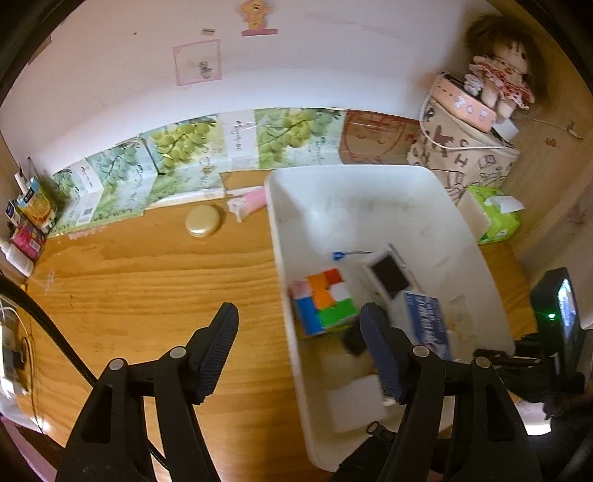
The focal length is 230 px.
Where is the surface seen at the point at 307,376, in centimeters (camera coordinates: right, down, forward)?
(1.1, 13.9, 21.9)

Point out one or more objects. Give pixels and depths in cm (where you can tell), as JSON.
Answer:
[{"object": "wooden worktop", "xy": [148, 282], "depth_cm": 26.9}, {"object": "white plastic storage bin", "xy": [282, 237]}, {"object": "round gold compact", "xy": [203, 226], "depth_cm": 30.3}]

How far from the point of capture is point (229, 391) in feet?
0.683

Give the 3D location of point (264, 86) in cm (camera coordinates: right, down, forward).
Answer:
(-5.1, -25.1, 28.8)

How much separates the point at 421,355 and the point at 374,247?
0.838 ft

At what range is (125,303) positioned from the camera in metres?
0.249

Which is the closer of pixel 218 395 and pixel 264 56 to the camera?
pixel 218 395

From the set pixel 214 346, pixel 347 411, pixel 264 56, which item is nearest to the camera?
pixel 214 346

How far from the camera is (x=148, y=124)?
0.947ft

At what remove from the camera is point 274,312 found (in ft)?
0.858

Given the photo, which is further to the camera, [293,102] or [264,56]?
[293,102]

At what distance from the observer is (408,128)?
37.8 centimetres

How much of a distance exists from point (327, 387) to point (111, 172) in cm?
54.1

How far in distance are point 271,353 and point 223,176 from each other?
30.3 cm

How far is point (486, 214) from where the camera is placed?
0.289 m

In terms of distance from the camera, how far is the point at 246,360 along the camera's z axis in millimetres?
229

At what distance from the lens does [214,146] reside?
0.369 meters

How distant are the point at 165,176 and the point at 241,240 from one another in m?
0.234
